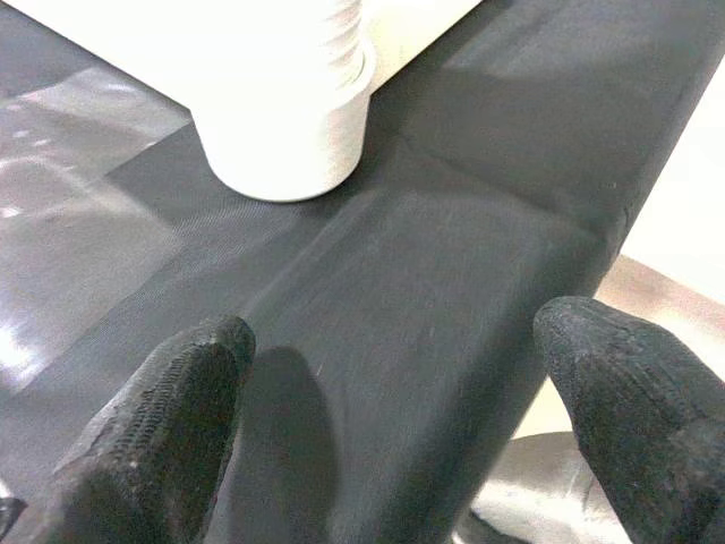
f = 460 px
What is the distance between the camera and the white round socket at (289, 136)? I'd estimate 5.5 in.
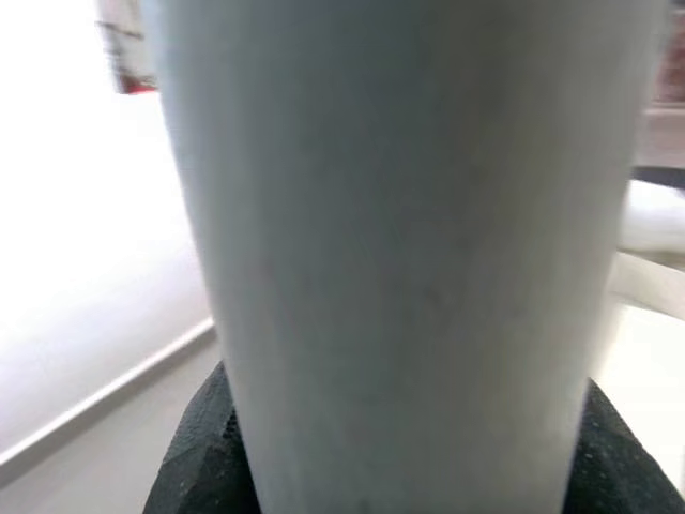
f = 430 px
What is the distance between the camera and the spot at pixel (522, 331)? I'd estimate 1.8 in.
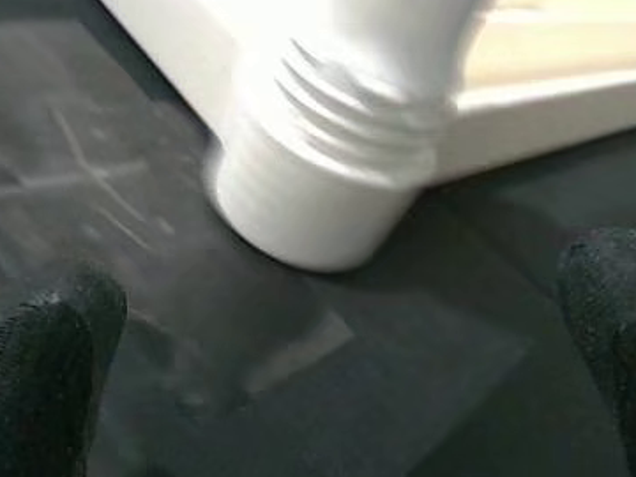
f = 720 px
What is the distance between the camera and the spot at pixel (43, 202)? I'd estimate 7.0 in.
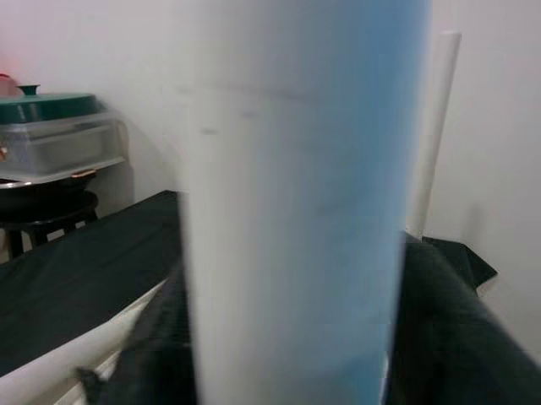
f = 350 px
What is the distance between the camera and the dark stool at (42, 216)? I'd estimate 36.5 in.
